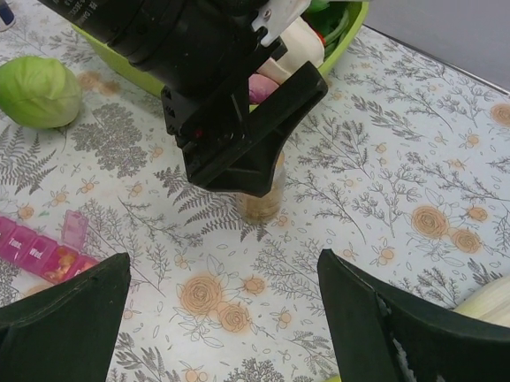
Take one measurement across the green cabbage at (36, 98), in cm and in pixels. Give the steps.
Actual size: about 8.4 cm
Edges: (36, 56), (36, 128)
Apparent size = 128 - 56 = 72 px
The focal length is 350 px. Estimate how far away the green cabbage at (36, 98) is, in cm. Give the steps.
Depth = focal length * actual size / apparent size = 350 * 8.4 / 72 = 40.8 cm
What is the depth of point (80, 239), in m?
0.358
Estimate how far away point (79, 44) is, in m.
0.547
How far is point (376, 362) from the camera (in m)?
0.093
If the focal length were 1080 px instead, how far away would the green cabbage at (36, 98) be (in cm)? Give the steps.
Depth = focal length * actual size / apparent size = 1080 * 8.4 / 72 = 126.0 cm
